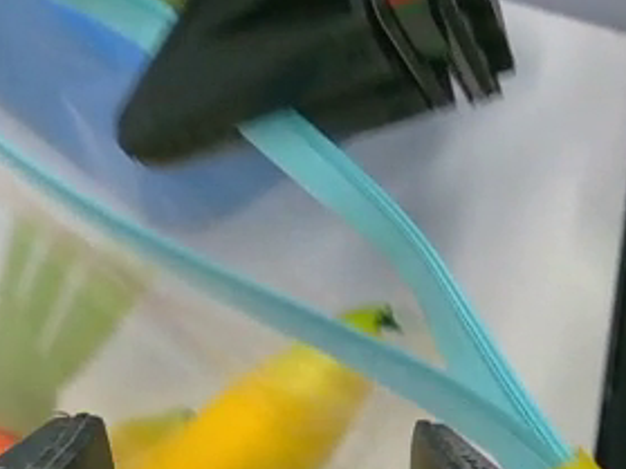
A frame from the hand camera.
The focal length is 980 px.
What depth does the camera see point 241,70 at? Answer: about 24.5 centimeters
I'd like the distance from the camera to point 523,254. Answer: about 54.0 centimeters
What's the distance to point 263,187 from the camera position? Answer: about 53.7 centimeters
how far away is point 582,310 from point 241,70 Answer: about 32.3 centimeters
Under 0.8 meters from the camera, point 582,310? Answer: yes
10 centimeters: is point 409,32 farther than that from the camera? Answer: yes
